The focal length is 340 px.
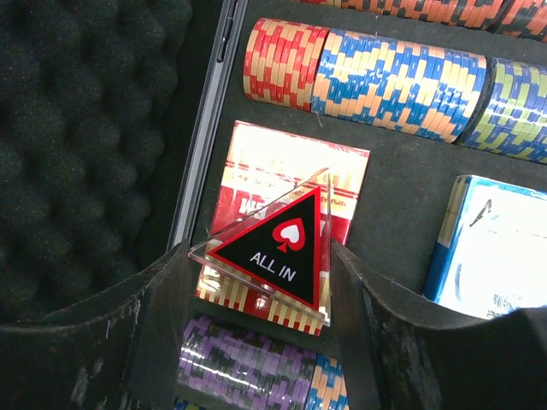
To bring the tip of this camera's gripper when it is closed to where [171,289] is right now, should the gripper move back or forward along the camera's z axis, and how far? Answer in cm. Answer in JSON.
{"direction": "back", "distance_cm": 5.3}

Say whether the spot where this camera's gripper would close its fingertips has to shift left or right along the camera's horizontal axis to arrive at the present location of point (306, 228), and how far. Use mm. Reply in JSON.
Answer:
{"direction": "right", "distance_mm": 19}

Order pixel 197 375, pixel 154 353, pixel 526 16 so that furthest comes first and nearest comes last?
pixel 526 16 → pixel 197 375 → pixel 154 353

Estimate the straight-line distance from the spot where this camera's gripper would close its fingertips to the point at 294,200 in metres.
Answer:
0.027

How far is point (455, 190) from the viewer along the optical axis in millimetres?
151

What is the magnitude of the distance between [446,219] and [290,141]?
8.0cm

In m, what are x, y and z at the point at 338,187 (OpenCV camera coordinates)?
(0.029, -0.009, 0.154)

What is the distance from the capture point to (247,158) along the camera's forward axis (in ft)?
0.530

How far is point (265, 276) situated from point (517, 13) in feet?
0.506

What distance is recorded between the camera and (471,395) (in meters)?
0.030

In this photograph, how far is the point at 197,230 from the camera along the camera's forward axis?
179 millimetres

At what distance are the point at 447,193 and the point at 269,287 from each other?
9.3 cm

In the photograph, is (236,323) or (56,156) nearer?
(56,156)

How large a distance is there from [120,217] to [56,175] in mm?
36

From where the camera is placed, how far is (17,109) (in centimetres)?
11.5

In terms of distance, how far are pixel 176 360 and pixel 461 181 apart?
0.135 metres

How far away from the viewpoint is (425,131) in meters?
0.150

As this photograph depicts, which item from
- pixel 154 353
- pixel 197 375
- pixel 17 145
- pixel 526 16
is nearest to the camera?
pixel 154 353

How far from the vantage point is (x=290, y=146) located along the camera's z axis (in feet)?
0.517

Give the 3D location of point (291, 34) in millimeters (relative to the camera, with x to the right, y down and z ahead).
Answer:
(7, -77, 150)

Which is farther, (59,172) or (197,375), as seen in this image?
(59,172)

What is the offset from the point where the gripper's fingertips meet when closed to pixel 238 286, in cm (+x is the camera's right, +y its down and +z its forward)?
(-1.2, 1.9, 1.5)

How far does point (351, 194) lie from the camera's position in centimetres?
15.3

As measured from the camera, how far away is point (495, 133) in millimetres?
140

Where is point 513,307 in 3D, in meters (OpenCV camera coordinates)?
(0.099, 0.042, 0.139)

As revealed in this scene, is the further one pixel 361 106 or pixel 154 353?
pixel 361 106

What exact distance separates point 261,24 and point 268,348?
6.11 inches
